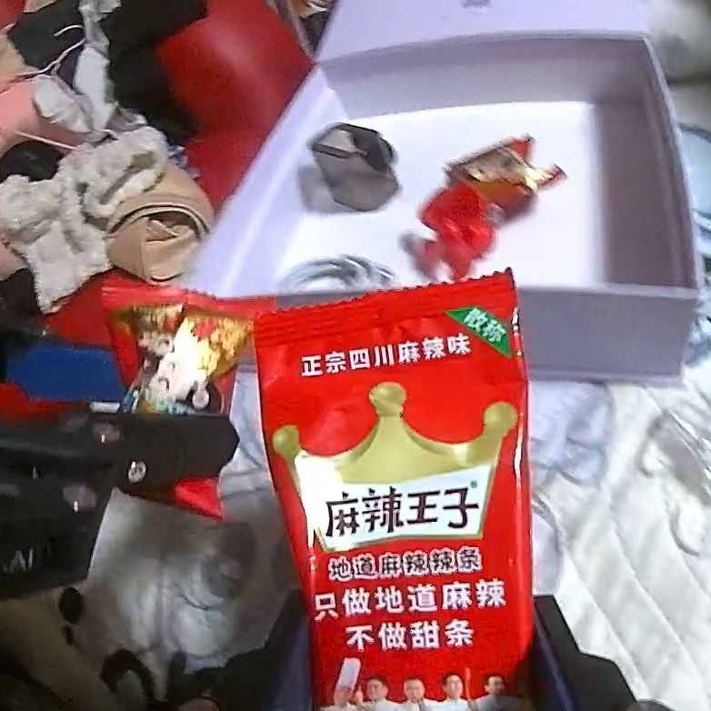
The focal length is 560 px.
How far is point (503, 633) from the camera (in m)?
0.099
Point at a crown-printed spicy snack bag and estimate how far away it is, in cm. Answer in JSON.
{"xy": [409, 541], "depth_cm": 10.4}
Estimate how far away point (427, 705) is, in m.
0.097
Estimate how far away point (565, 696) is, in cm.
8.3
